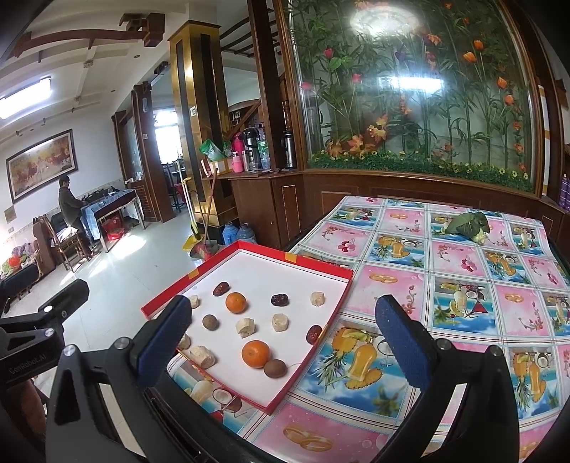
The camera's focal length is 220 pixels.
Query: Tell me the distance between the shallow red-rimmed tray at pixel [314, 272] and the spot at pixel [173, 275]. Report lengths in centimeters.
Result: The distance is about 188.8 centimetres.
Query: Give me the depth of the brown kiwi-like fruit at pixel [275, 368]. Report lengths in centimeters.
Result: Maybe 21.9 centimetres.
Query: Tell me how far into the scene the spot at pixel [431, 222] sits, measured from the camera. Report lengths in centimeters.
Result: 51.8 centimetres from the camera.
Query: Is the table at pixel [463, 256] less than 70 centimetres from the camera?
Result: yes
